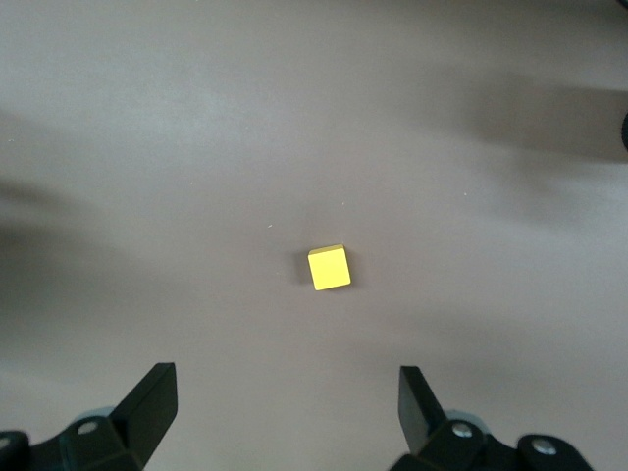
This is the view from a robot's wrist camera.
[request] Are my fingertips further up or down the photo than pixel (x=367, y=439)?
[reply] up
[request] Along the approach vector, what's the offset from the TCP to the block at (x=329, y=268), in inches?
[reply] 13.7
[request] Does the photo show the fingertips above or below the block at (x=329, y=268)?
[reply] below
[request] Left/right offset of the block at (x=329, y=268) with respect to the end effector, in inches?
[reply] 1.2 to the right
